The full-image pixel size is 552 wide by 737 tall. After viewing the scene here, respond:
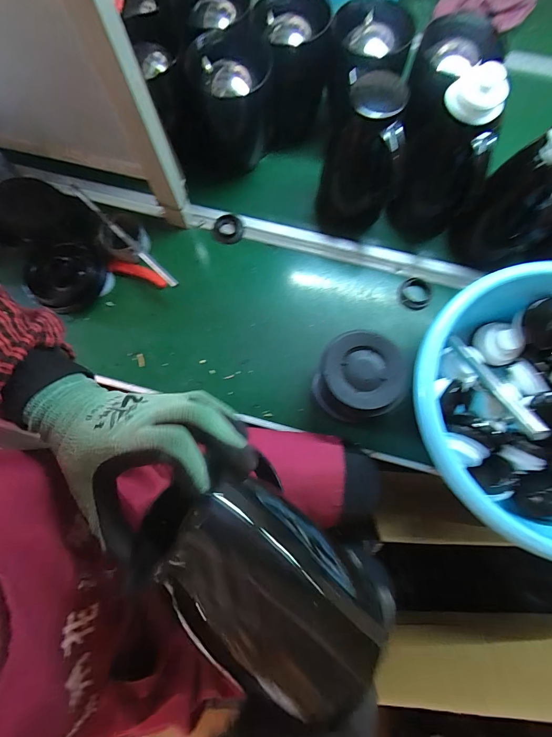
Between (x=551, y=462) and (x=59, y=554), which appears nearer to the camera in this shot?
(x=59, y=554)

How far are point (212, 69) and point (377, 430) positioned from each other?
0.633m

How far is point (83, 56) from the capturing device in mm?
389

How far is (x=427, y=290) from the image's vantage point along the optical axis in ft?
2.065

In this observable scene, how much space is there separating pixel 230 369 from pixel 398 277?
0.358 m

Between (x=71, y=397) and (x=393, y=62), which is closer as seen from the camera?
(x=71, y=397)

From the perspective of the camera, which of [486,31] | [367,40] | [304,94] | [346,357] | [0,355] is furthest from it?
[486,31]

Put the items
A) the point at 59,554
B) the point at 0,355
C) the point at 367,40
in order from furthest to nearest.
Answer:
the point at 367,40, the point at 0,355, the point at 59,554

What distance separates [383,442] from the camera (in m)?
0.572

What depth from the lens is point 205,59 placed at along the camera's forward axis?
524 millimetres

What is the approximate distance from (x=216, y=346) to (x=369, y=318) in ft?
0.921

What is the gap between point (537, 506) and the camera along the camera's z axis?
0.527m

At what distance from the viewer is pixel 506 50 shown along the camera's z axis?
88.0 centimetres

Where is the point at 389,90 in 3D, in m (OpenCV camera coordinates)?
(0.183, -0.449, 0.555)

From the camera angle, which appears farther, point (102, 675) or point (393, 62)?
point (393, 62)

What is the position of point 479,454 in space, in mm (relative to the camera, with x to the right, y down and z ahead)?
(294, 123, 495)

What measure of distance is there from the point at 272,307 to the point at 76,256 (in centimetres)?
35.7

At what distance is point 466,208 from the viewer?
1.876 ft

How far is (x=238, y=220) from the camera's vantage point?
0.662 m

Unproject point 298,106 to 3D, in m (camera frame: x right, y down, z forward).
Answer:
(0.046, -0.525, 0.688)

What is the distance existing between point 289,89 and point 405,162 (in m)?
0.298

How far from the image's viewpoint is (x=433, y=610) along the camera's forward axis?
655 millimetres

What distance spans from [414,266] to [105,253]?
0.564 m
